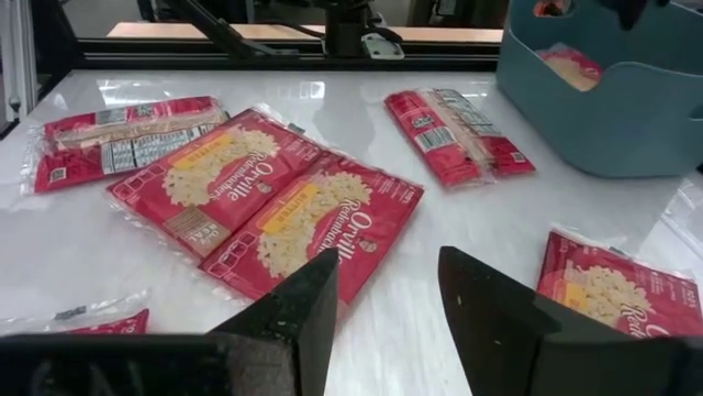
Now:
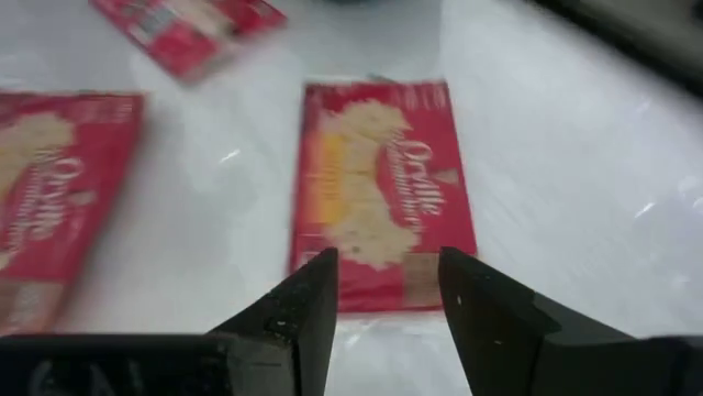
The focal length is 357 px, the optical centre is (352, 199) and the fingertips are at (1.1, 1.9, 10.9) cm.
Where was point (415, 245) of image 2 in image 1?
out of view
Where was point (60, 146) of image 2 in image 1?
[360, 202]
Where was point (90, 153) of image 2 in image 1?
[378, 215]
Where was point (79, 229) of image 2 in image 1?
[363, 270]
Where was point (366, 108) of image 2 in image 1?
[610, 276]
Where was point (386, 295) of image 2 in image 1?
out of view
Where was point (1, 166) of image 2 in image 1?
[320, 200]
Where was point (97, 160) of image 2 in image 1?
[381, 222]
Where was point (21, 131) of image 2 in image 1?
[337, 181]
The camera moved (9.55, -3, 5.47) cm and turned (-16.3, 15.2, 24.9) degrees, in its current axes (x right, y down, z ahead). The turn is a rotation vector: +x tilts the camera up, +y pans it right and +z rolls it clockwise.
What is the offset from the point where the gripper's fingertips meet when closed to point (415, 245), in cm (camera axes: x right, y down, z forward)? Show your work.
Same point in image 1: out of view, so can't triangulate
Depth ≈ 19.0 cm
Right of the camera = (x - centre x) · depth / focal length = (415 - 352) · 19.0 / 357 = 3.4 cm
Down from the camera = (y - centre y) · depth / focal length = (245 - 199) · 19.0 / 357 = 2.4 cm
From the fingertips = (right, down, depth) - fingertips = (3.4, 2.4, 19.0) - (1.1, 1.9, 10.9) = (2.3, 0.5, 8.1) cm
Between the fingers? no
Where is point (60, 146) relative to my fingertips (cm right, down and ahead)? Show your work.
Same point in image 1: (360, 202)
Lens distortion: small
Without the rotation = (360, 202) rotated by (16.3, -15.2, -24.9) degrees = (242, 117)
Parallax in x = 242 - 60 = 182 px
Pixels from centre = 242 - 352 = -110 px
Depth = (focal length · move right - pixels from centre · move ahead) / parallax = (357 · 9.55 - (-110) · 5.47) / 182 = (3409.35 - (-601.7)) / 182 = 4011.05 / 182 = 22.0 cm
Right of the camera ≈ -18.2 cm
Down from the camera ≈ -3.3 cm
From the fingertips = (right, down, depth) - fingertips = (-18.2, -3.3, 22.0) - (1.1, 1.9, 10.9) = (-19.3, -5.2, 11.1) cm
Between the fingers? no
